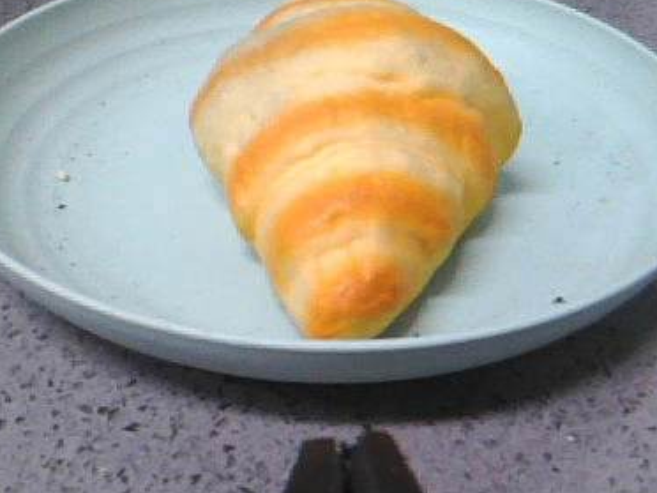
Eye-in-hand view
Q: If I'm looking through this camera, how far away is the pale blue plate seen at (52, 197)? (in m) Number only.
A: 0.233
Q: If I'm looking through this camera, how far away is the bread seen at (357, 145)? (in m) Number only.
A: 0.193
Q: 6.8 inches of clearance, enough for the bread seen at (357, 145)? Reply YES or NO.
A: YES
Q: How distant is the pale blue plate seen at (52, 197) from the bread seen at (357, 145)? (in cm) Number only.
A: 9.2
